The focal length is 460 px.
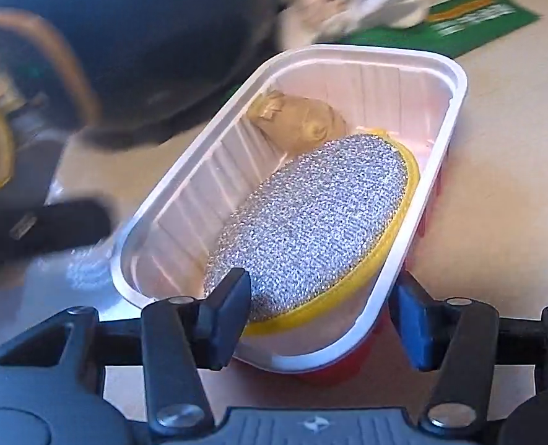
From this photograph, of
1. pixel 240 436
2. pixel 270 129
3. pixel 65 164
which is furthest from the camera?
pixel 65 164

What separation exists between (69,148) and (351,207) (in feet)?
0.97

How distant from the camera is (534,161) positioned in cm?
22.5

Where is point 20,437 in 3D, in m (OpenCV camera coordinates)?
(-0.035, 0.030, 0.052)

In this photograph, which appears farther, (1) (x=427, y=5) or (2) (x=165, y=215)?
(1) (x=427, y=5)

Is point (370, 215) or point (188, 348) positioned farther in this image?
point (370, 215)

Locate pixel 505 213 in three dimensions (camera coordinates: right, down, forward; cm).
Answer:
(11.6, -0.3, 21.2)

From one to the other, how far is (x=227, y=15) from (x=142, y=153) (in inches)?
4.78

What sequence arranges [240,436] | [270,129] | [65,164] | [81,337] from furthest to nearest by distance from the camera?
[65,164] → [270,129] → [81,337] → [240,436]

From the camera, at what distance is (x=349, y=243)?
158 millimetres

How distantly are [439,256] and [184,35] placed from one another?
0.19 m

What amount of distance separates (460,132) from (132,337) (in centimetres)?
23.0

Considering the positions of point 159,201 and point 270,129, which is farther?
point 270,129

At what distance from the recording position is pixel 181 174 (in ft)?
0.64

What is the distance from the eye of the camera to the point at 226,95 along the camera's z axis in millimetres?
342

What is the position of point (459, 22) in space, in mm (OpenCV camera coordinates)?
(137, -148, 302)

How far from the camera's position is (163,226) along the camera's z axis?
7.42 inches

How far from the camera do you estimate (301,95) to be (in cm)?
24.0

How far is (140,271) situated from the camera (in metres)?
0.18

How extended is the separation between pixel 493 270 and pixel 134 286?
15.6 centimetres

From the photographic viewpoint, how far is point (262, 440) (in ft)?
0.18

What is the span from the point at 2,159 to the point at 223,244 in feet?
1.36

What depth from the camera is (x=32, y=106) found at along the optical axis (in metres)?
0.30
